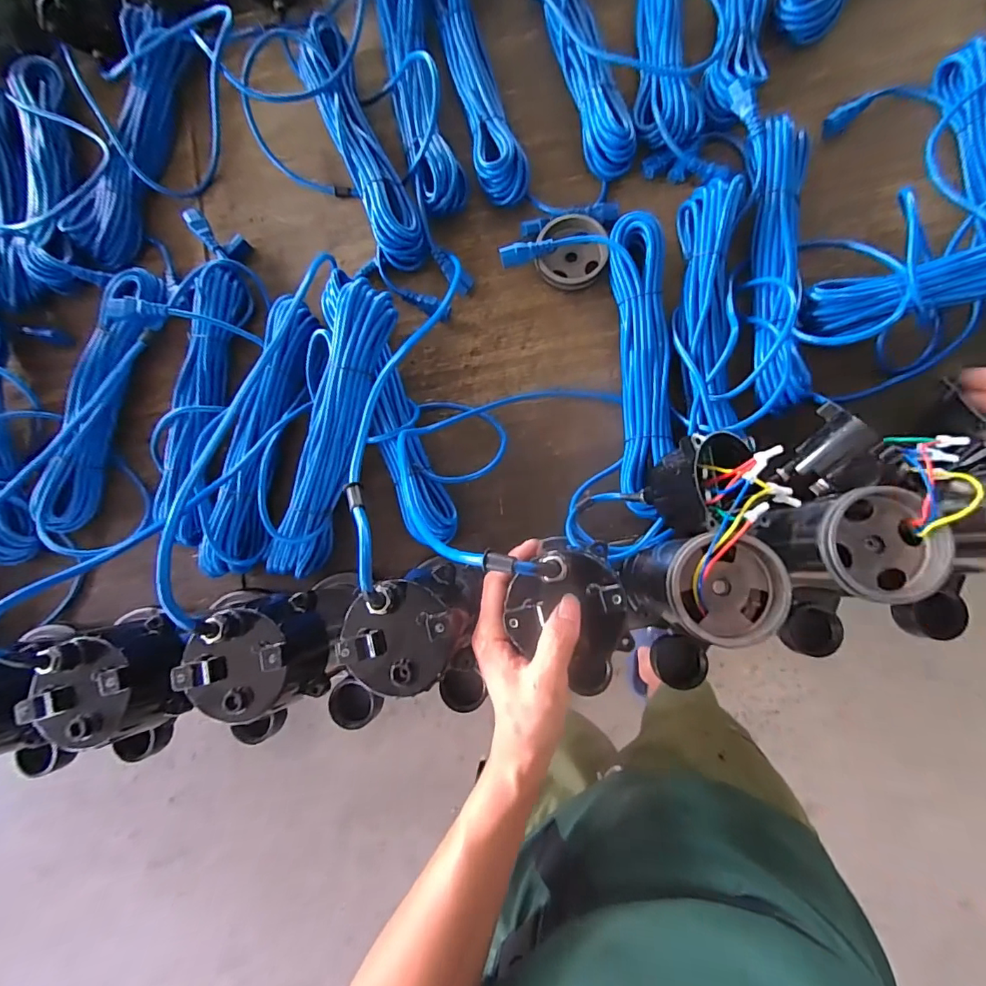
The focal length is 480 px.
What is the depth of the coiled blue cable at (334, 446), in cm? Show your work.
Endpoints: (366, 279), (300, 578)
True size: about 35.3 cm
Apparent size = sqrt((366 - 300)^2 + (578 - 279)^2) = 306 px
Distance from the camera = focal length * true size / apparent size = 480 * 35.3 / 306 = 55.4 cm
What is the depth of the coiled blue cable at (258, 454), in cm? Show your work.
Endpoints: (292, 296), (212, 577)
True size: about 35.4 cm
Apparent size = sqrt((292 - 212)^2 + (577 - 296)^2) = 292 px
Distance from the camera = focal length * true size / apparent size = 480 * 35.4 / 292 = 58.2 cm
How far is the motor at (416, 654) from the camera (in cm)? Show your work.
Endpoints: (454, 564), (454, 711)
True size: about 11.4 cm
Apparent size = 711 - 564 = 147 px
Distance from the camera = focal length * true size / apparent size = 480 * 11.4 / 147 = 37.2 cm
